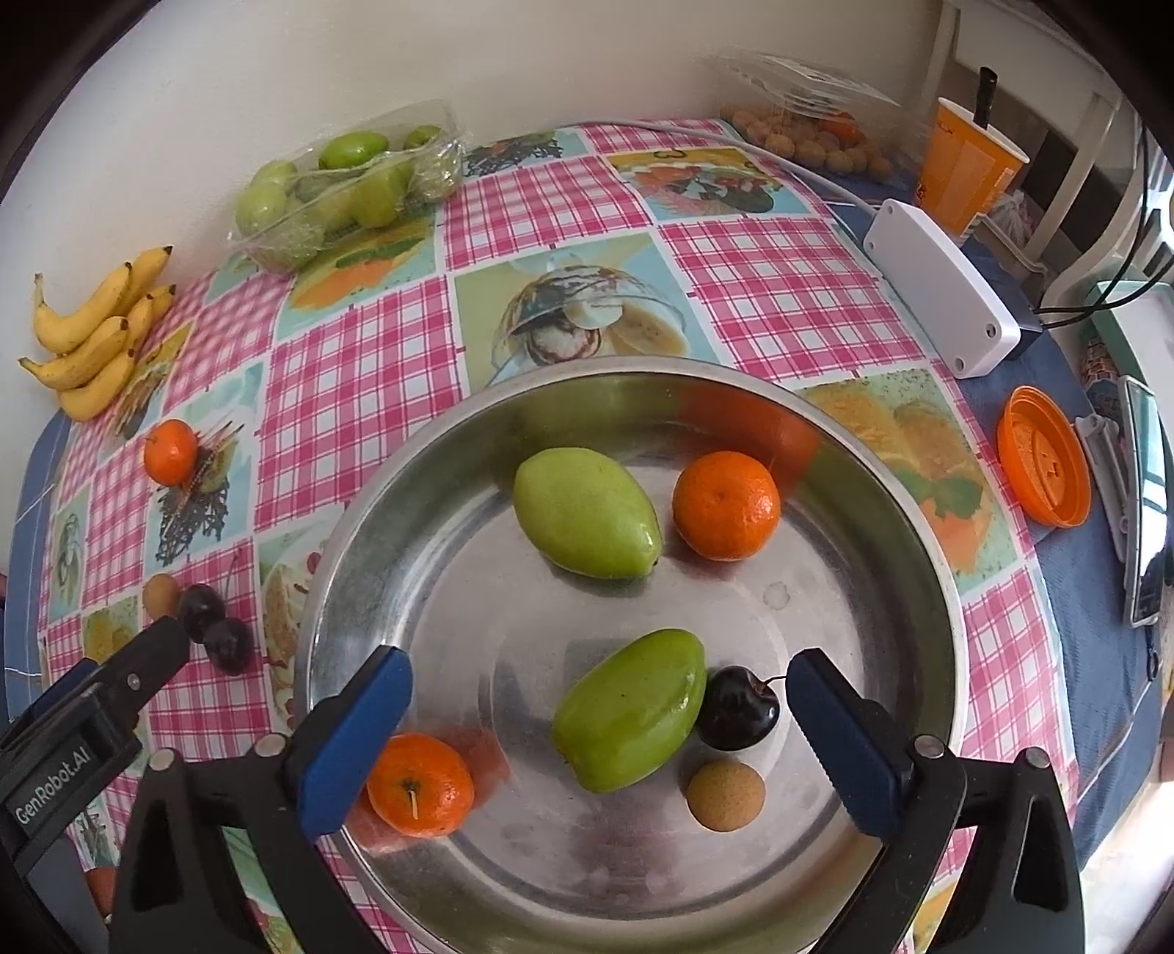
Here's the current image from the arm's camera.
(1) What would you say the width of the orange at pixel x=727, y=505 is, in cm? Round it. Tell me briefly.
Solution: Around 4 centimetres across.
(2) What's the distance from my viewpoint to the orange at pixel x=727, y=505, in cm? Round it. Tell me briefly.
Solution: Close to 14 centimetres.
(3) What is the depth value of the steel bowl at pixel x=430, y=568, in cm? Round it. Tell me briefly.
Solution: Depth: 16 centimetres.
